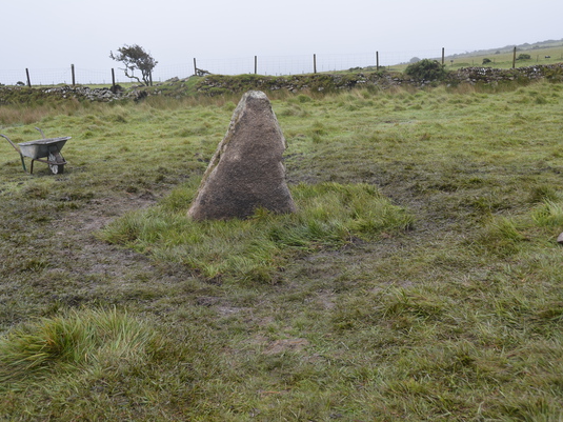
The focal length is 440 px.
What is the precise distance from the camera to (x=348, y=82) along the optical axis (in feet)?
82.1

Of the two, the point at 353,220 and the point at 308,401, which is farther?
the point at 353,220

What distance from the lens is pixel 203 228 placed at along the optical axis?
5.53 metres

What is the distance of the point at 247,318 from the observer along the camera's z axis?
11.6 ft

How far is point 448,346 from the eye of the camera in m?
2.64

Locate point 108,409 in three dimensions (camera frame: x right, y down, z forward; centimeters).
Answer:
(-93, 107, 236)

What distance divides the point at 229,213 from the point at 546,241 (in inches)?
144

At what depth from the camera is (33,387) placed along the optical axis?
8.31ft

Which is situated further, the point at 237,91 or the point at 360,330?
the point at 237,91

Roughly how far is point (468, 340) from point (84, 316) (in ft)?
8.38

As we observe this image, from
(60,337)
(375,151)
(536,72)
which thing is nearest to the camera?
(60,337)

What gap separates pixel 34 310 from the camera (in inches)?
141

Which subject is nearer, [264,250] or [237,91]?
[264,250]

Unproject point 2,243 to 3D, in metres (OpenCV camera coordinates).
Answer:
(-3.26, 0.38, 5.13)

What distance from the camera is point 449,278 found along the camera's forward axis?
362 cm

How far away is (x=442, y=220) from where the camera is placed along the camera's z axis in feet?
17.4

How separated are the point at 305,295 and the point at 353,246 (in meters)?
1.21

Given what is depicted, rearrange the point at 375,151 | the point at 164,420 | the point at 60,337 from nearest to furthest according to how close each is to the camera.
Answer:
the point at 164,420, the point at 60,337, the point at 375,151

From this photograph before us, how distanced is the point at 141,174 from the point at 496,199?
6.56m

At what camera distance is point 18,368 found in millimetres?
2631

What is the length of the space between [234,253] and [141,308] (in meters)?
1.33

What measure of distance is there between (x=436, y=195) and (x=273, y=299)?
345 cm

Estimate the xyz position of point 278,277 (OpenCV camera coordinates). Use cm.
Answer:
(-3, 64, 424)
